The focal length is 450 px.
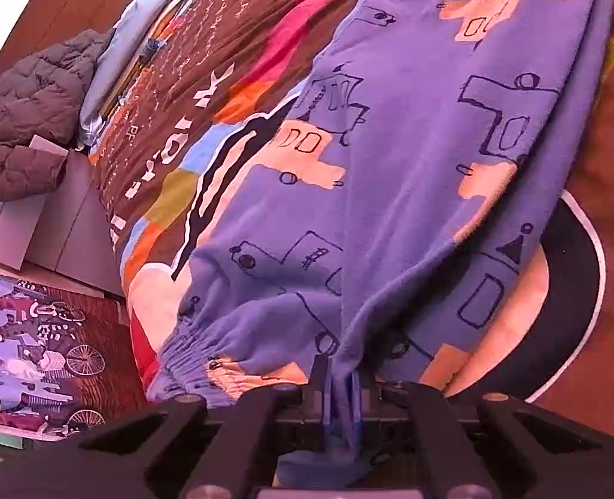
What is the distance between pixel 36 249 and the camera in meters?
1.275

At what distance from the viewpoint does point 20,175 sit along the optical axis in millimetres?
1077

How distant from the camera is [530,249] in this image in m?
0.128

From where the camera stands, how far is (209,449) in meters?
0.074

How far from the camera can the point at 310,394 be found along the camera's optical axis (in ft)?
0.369

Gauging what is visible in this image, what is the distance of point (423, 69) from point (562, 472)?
0.634 feet

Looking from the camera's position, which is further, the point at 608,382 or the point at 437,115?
the point at 437,115

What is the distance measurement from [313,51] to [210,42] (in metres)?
0.394

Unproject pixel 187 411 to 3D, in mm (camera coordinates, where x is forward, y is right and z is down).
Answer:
(90, -27, 35)

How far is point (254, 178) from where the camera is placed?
0.236 m

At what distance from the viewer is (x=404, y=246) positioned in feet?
0.494

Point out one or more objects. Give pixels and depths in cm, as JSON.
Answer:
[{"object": "elastic waistband", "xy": [192, 354], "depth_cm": 19.2}, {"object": "dark puffer jacket", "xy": [30, 125], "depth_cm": 110.5}, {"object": "grey nightstand", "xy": [48, 228], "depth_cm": 126.2}]

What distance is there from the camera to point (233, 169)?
1.113 ft

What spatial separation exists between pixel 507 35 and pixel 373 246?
112 millimetres

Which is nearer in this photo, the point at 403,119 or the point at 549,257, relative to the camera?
the point at 549,257

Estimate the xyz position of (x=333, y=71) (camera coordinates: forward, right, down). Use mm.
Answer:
(246, 14, -105)

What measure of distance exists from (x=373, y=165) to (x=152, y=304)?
21.8cm

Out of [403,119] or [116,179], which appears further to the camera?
[116,179]
